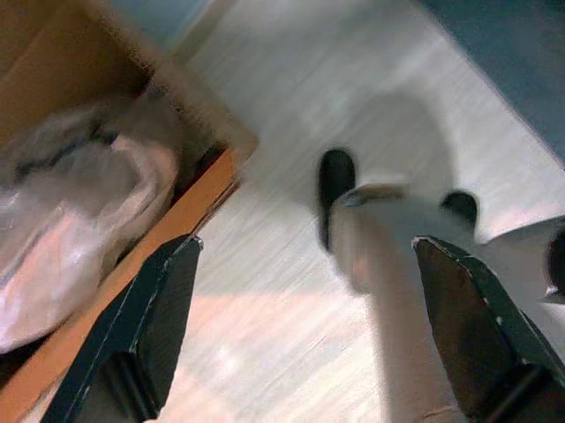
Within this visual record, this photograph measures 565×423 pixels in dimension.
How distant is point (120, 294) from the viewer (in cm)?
7.7

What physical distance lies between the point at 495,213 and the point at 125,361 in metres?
0.69

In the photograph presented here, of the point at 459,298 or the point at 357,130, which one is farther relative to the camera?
the point at 357,130

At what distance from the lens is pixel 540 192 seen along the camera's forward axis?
24.34 inches

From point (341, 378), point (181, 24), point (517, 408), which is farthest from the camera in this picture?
point (341, 378)

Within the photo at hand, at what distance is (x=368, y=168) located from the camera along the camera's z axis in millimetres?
638

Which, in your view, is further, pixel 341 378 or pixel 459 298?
pixel 341 378

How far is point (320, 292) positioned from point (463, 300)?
1.979 feet

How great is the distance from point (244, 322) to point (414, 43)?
0.58 m

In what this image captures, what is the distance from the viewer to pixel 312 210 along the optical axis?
0.66 meters

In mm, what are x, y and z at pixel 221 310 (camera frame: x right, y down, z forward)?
(-123, 192, 686)

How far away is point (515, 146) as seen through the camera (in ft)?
2.01

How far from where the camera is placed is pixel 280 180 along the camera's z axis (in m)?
0.65

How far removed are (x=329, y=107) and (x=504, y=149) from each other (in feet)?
1.01

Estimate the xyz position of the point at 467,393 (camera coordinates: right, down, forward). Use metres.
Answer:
(0.041, 0.042, 0.081)

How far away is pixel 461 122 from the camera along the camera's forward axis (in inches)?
24.01

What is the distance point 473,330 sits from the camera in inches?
3.10
